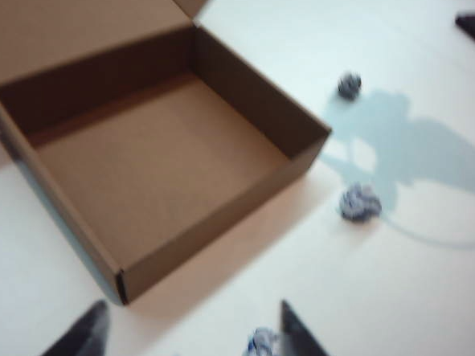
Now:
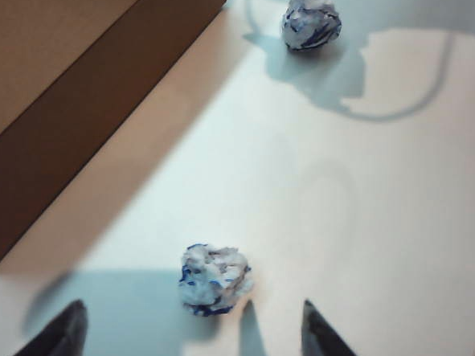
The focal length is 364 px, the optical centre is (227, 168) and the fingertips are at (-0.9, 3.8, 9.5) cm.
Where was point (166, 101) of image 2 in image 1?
[253, 229]
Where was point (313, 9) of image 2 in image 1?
[366, 197]
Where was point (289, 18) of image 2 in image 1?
[349, 197]
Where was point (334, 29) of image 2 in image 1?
[377, 212]
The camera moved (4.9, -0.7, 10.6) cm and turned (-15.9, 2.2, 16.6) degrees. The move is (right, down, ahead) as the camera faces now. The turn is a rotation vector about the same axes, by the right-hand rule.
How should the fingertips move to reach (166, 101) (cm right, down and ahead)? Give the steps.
In image 1: (253, 229)
Lens distortion: small
Corrected for the turn = (253, 229) rotated by (15.9, -2.2, -16.6) degrees = (241, 121)
Shift in x = 241 - 166 = 75 px
Pixels from centre = 241 - 227 = 14 px
Depth = (focal length * move right - pixels from centre * move ahead) / shift = (364 * 4.9 - 14 * 10.6) / 75 = (1783.6 - 148.4) / 75 = 1635.2 / 75 = 21.8 cm
Right of the camera = (x - centre x) * depth / focal length = (166 - 227) * 21.8 / 364 = -3.7 cm
Down from the camera = (y - centre y) * depth / focal length = (101 - 168) * 21.8 / 364 = -4.0 cm
From the fingertips = (right, down, depth) - fingertips = (-3.7, -4.0, 21.8) - (-0.9, 3.8, 9.5) = (-2.8, -7.8, 12.3) cm
Between the fingers? no
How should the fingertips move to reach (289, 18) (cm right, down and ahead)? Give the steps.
In image 1: (349, 197)
Lens distortion: small
Corrected for the turn = (349, 197) rotated by (15.9, -2.2, -16.6) degrees = (326, 61)
Shift in y = 61 - 18 = 43 px
Pixels from centre = 61 - 168 = -107 px
Depth = (focal length * move down - pixels from centre * move ahead) / shift = (364 * (-0.7) - (-107) * 10.6) / 43 = (-254.8 - (-1134.2)) / 43 = 879.4 / 43 = 20.5 cm
Right of the camera = (x - centre x) * depth / focal length = (289 - 227) * 20.5 / 364 = 3.5 cm
Down from the camera = (y - centre y) * depth / focal length = (18 - 168) * 20.5 / 364 = -8.4 cm
From the fingertips = (right, down, depth) - fingertips = (3.5, -8.4, 20.5) - (-0.9, 3.8, 9.5) = (4.4, -12.2, 11.0) cm
Between the fingers? no
